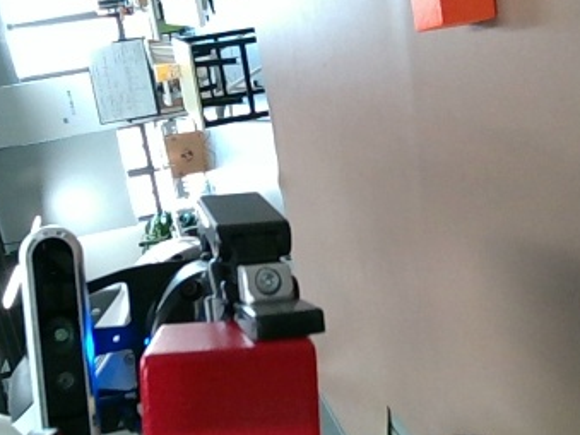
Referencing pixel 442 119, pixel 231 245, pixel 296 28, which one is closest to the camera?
pixel 231 245

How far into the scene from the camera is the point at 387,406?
1025 mm

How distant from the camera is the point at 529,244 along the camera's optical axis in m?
0.527

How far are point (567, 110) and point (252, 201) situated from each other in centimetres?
26.8

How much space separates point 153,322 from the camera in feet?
1.143

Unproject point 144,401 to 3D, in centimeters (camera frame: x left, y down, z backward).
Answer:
(4.4, 5.5, -20.1)

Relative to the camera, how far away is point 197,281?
306 mm

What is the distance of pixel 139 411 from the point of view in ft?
1.202

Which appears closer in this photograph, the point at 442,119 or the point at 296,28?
the point at 442,119

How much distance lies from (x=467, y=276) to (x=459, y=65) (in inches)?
8.21

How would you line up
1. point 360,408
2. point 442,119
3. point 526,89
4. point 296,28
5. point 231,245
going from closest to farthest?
point 231,245 < point 526,89 < point 442,119 < point 296,28 < point 360,408

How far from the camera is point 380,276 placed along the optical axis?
914mm

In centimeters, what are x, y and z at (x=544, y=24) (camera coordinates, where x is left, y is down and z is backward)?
(-17.5, -13.2, -44.5)

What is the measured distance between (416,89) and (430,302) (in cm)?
24.9

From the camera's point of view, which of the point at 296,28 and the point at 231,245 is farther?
the point at 296,28

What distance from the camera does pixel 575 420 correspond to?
51.9cm

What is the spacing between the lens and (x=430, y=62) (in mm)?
625

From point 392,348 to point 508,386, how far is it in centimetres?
32.1

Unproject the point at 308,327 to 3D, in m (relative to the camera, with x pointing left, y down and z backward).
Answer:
(-0.006, 0.034, -0.203)

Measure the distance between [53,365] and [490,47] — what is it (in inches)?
15.68

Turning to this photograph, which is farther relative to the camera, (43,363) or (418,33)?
(418,33)

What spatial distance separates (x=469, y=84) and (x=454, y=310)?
252 mm

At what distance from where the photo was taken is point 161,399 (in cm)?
20.0
